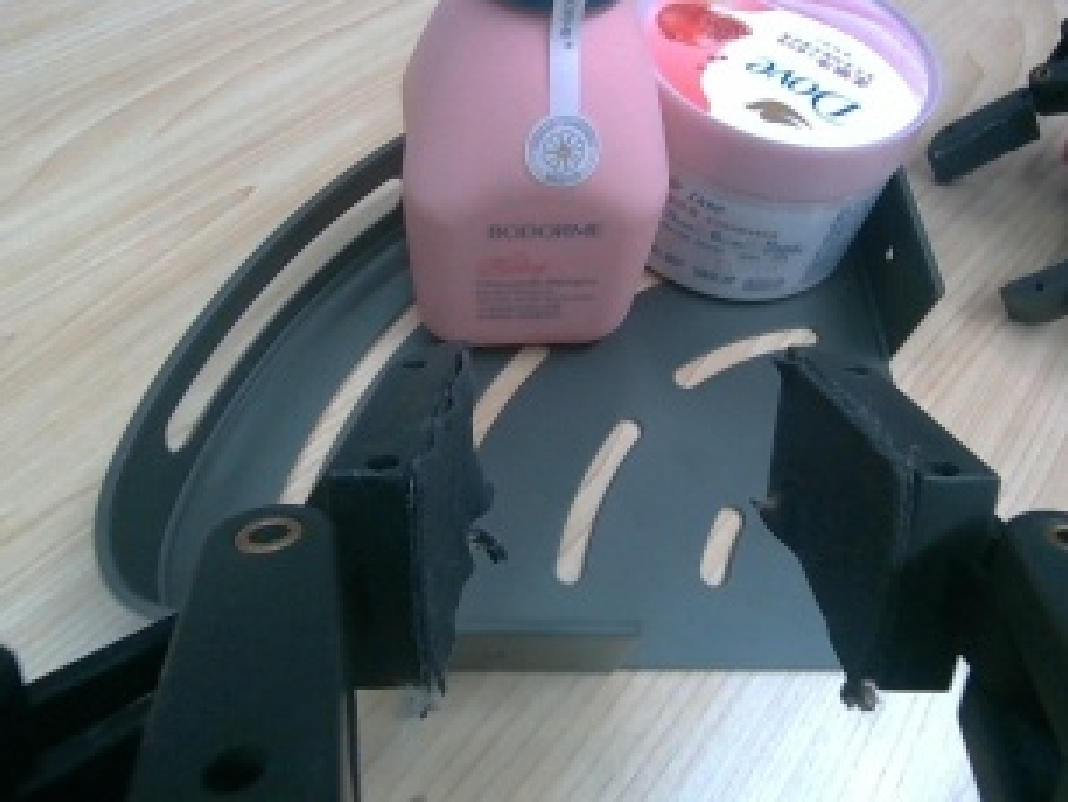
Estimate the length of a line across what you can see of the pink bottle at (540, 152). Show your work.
Real size: about 6.5 cm
Edges: (407, 152), (663, 152)
Size in the image = 663 - 407 = 256 px
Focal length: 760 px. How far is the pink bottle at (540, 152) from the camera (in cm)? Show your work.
Distance from the camera = focal length * real size / size in the image = 760 * 6.5 / 256 = 19.3 cm
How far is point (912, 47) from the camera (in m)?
0.24
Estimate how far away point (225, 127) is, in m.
0.29
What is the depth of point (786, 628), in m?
0.21
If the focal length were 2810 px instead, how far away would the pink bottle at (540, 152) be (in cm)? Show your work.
Distance from the camera = focal length * real size / size in the image = 2810 * 6.5 / 256 = 71.3 cm
